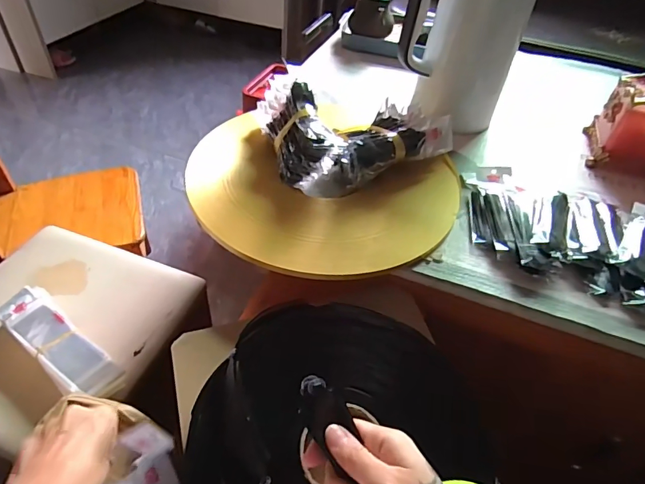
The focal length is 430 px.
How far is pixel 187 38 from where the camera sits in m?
2.308

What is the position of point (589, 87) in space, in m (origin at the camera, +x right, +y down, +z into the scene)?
(0.557, -0.321, 0.899)

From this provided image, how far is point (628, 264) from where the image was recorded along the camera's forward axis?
51.2 centimetres

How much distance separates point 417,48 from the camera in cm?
75.0

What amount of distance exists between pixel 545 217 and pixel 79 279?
0.702 m

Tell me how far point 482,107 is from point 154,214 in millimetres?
1010

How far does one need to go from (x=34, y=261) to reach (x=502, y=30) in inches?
32.72

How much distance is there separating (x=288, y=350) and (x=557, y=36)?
1706 millimetres

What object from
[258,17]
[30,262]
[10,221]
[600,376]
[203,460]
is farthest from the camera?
[258,17]

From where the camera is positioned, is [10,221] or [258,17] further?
[258,17]

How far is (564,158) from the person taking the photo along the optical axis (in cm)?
72.3

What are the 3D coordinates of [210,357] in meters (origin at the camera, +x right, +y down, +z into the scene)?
(-0.126, 0.128, 0.478)

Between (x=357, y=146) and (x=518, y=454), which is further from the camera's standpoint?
(x=518, y=454)

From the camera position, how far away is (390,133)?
0.605m

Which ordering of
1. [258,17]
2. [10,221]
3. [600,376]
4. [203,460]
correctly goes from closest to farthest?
[203,460], [600,376], [10,221], [258,17]

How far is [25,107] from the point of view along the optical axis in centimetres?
185.3

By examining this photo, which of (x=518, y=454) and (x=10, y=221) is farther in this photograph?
(x=10, y=221)

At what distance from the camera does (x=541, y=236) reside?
518 mm

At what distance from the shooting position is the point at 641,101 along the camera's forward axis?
2.082ft

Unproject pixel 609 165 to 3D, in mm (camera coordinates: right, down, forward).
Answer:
(462, -123, 697)

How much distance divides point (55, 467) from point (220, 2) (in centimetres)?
233.8

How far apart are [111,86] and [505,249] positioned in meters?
1.996

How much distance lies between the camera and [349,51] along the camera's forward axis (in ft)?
3.136
